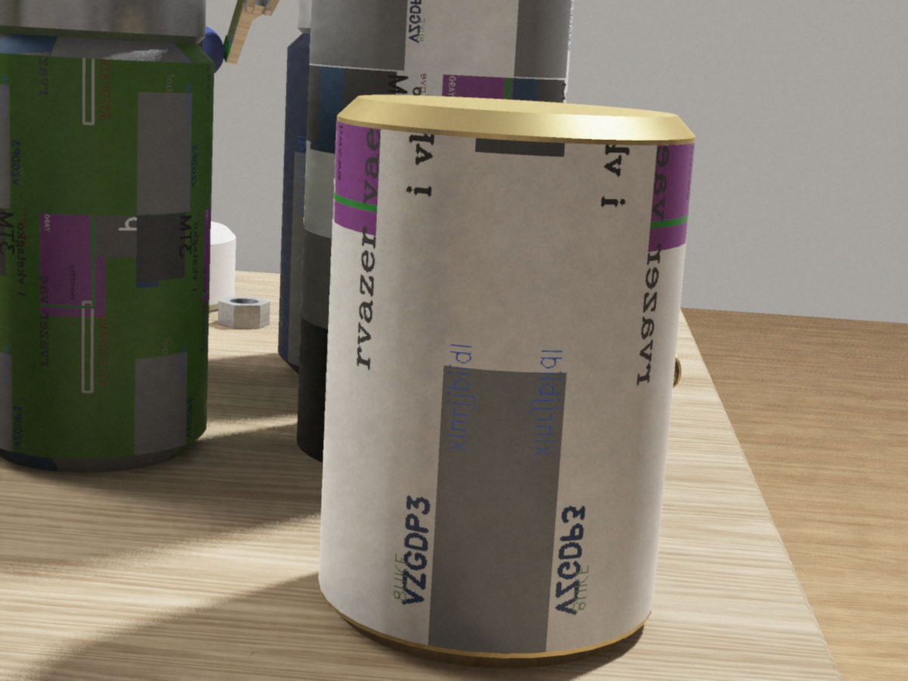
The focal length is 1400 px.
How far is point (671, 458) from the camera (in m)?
0.43
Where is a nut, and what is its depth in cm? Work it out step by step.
Pixel: (244, 312)
Edges: (218, 313), (269, 313)
Size in the image = 269 − 218 = 51 px
True size ≈ 2.2 cm
Distance from the camera = focal length × true size ÷ size in the image = 1400 × 2.2 ÷ 51 = 60.4 cm
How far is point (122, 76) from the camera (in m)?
0.36
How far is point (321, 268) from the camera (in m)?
0.40
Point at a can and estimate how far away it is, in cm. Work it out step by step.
Pixel: (500, 373)
Edges: (327, 373), (671, 393)
Size in the image = √((671 − 327)² + (393 − 373)²) = 345 px
True size ≈ 7.1 cm
Distance from the camera = focal length × true size ÷ size in the image = 1400 × 7.1 ÷ 345 = 28.8 cm
